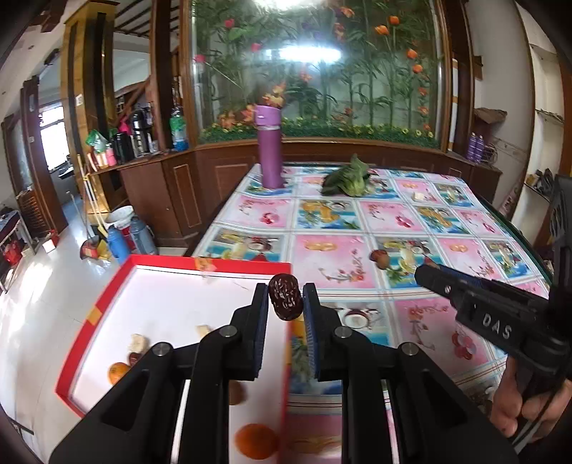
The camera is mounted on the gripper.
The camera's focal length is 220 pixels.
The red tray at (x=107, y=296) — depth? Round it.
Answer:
around 23 centimetres
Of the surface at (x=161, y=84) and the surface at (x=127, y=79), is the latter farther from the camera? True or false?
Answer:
true
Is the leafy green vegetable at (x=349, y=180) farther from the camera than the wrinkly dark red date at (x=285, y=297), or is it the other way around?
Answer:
the leafy green vegetable
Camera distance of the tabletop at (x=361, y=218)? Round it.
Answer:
around 44 centimetres
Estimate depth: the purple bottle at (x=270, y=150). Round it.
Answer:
around 53 centimetres
